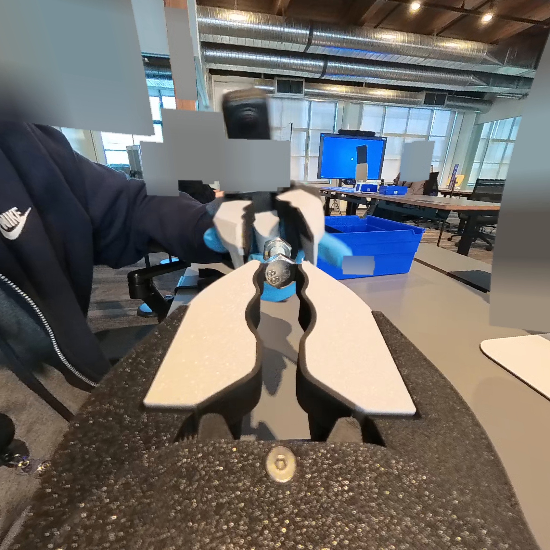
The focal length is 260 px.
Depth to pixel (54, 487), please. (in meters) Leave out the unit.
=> 0.05
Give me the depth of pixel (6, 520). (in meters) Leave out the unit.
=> 0.17
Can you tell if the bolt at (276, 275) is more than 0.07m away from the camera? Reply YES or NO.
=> YES.
